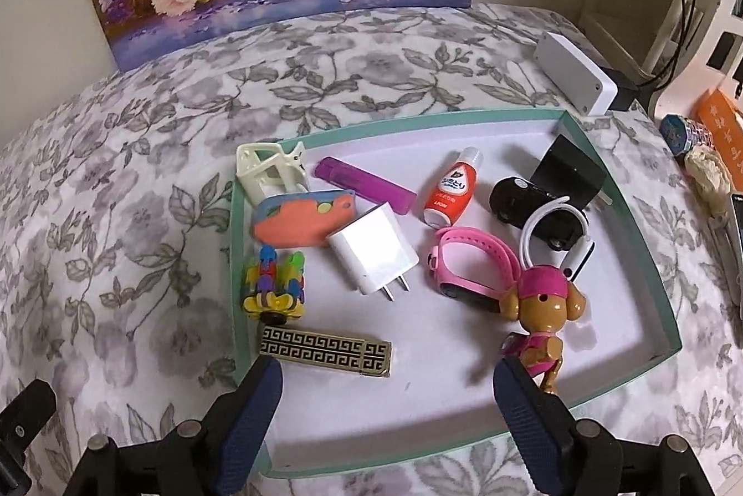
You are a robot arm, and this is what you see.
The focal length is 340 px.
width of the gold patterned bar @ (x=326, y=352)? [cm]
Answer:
about 2.0 cm
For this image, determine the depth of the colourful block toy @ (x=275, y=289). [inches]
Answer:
about 7.6 in
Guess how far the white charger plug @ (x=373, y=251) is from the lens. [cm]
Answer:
about 19.7 cm
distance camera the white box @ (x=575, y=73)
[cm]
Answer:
about 28.1 cm
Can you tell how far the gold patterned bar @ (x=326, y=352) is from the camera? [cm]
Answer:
about 19.4 cm
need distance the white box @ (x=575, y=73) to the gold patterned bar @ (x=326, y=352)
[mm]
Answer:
about 365 mm
